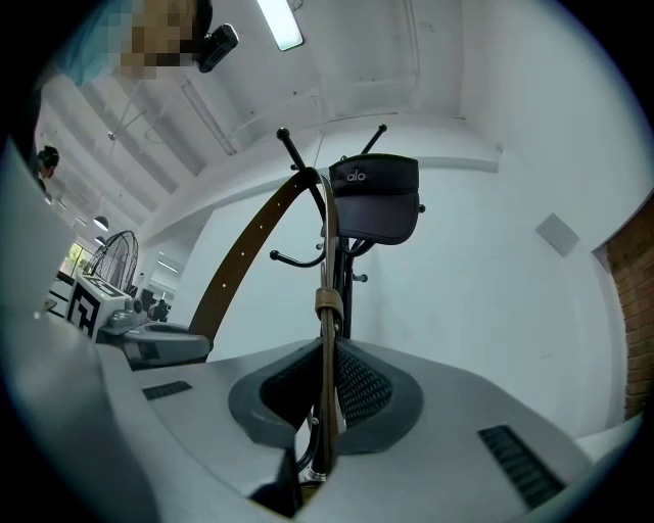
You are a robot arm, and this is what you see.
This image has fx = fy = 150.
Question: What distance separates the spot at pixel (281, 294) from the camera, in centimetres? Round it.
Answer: Looks like 62 cm.

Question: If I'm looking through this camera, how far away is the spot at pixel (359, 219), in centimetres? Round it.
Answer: 18 cm.

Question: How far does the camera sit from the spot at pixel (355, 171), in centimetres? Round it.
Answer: Somewhere near 19 cm.

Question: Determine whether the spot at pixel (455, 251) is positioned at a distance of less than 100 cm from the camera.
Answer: Yes.

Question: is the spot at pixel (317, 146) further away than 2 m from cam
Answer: No.

